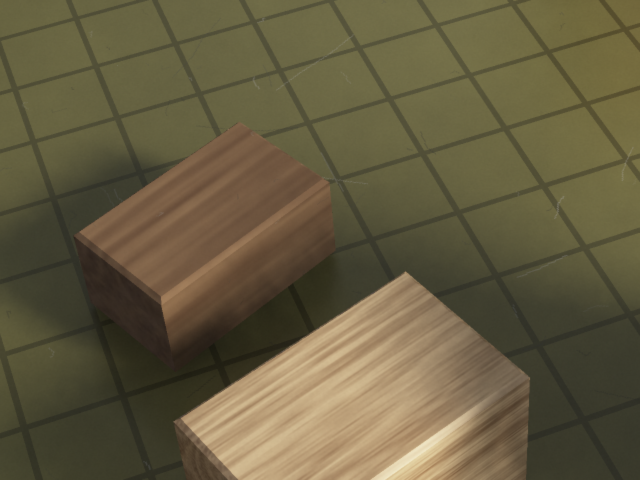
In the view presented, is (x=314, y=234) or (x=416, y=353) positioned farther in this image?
(x=314, y=234)

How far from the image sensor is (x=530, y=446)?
402mm

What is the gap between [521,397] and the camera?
0.36m

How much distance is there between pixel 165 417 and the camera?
16.37 inches

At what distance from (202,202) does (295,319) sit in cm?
4.0

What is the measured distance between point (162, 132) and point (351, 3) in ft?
0.27

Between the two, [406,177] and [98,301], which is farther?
[406,177]

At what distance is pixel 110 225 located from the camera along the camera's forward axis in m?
0.42

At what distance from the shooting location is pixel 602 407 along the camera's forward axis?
40.8 cm

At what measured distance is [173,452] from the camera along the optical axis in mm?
408

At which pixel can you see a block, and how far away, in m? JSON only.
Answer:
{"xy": [207, 244], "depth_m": 0.417}

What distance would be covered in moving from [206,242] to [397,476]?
0.10m

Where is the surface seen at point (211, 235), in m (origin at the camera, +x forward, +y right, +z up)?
(0.419, -0.028, 0.001)

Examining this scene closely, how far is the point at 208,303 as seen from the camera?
419 mm

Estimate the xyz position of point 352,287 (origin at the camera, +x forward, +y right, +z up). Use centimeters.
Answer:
(44.2, 0.9, -1.3)

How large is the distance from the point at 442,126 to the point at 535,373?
0.10 meters

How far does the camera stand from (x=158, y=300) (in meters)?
0.41

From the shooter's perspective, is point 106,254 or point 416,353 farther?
point 106,254
